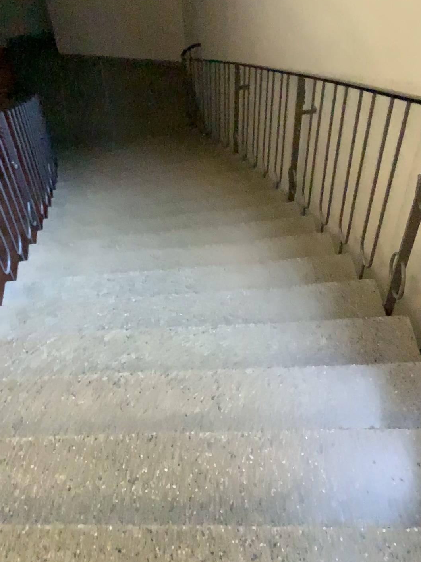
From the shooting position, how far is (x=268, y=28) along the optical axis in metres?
4.28

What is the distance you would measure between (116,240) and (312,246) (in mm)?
1084

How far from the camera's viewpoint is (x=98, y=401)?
1.95 m

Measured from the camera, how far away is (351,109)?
2.94m

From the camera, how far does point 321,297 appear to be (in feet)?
8.69

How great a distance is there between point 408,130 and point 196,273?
1155 millimetres

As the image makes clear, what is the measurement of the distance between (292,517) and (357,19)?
2229mm

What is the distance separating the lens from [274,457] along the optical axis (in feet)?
5.31

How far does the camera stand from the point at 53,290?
2799 millimetres

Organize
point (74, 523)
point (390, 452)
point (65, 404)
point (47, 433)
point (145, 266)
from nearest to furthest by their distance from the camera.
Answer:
point (74, 523) → point (390, 452) → point (47, 433) → point (65, 404) → point (145, 266)

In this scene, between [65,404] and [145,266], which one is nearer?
[65,404]

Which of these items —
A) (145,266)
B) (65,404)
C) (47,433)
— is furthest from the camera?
(145,266)

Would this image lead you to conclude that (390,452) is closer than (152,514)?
No

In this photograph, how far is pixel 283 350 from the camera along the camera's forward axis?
7.26 ft

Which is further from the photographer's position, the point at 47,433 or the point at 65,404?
the point at 65,404

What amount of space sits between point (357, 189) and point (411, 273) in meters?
0.64

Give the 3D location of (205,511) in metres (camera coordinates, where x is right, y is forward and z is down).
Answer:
(-0.01, 1.50, 0.55)

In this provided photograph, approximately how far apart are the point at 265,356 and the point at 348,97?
1468mm

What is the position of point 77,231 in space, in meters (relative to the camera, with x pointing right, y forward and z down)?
(-0.79, 3.72, -0.29)

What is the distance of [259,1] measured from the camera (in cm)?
437

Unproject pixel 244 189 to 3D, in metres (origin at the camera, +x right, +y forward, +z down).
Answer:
(0.24, 4.55, -0.65)

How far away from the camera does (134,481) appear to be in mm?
1574

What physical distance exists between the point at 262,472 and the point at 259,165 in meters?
3.58
